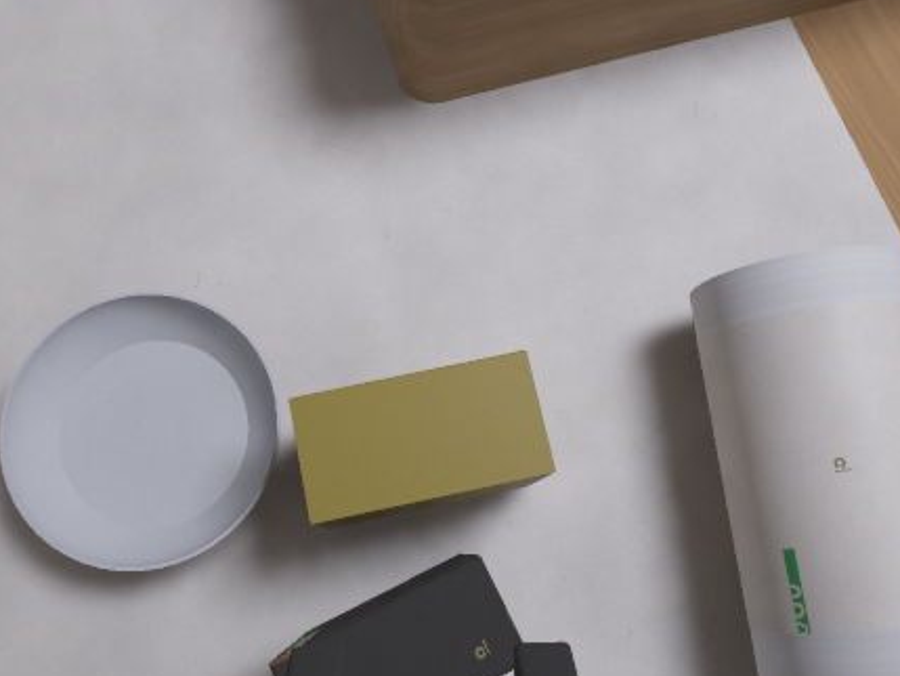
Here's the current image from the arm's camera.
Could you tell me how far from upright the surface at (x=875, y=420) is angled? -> roughly 89 degrees
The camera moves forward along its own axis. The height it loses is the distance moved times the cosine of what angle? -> roughly 13 degrees
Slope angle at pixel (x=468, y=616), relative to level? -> roughly 0 degrees
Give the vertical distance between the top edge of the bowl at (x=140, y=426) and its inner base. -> roughly 0.6 inches
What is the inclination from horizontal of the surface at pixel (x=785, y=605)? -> roughly 62 degrees
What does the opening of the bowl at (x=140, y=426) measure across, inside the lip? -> roughly 3.1 inches
